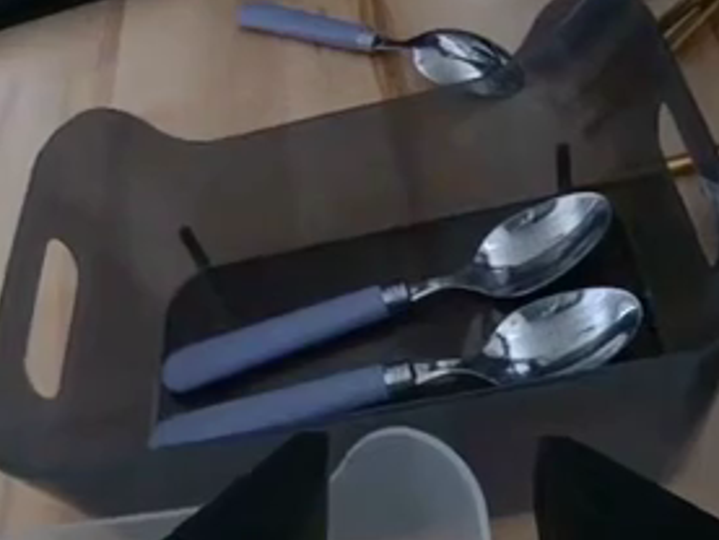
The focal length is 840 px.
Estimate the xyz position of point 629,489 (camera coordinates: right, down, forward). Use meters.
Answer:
(0.028, 0.023, 0.085)

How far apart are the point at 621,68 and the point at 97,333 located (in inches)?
7.29

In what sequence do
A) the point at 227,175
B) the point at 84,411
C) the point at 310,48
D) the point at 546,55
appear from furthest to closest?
the point at 310,48, the point at 227,175, the point at 546,55, the point at 84,411

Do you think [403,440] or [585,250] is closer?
[403,440]

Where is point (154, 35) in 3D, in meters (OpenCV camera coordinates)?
(-0.109, -0.124, 0.460)

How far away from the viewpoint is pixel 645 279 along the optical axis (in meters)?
0.27

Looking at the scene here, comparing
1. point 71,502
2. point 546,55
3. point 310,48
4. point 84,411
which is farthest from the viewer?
point 310,48

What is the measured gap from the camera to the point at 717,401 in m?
0.25

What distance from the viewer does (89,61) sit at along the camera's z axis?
0.46m

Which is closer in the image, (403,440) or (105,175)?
(403,440)

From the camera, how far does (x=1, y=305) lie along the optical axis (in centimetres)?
23.3

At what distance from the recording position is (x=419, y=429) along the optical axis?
187 mm

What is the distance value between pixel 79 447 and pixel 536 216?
165 mm

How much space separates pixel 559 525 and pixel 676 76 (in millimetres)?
168

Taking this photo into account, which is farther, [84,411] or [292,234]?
[292,234]

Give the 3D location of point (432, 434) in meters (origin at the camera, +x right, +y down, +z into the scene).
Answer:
(0.017, 0.038, 0.192)

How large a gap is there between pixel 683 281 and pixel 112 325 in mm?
186

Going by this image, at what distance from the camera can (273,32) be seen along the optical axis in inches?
16.89

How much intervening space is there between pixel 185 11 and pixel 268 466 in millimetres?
416

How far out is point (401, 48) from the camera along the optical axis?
39.2cm

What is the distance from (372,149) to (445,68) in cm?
8.9

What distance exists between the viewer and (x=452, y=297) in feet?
0.96

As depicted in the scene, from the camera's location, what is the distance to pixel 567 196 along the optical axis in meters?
0.29
